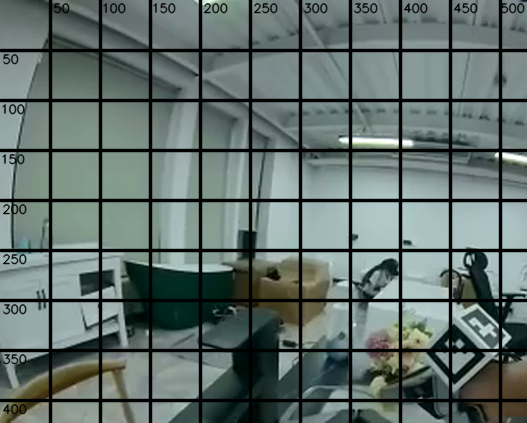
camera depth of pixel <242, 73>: 3.28 m
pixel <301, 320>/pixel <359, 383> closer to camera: pixel <359, 383>
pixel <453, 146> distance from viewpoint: 3.32 m
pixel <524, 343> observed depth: 0.99 m
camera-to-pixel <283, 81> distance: 3.33 m
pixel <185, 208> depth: 3.16 m
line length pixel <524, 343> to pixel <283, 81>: 3.78 m
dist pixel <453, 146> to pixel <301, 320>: 3.49 m
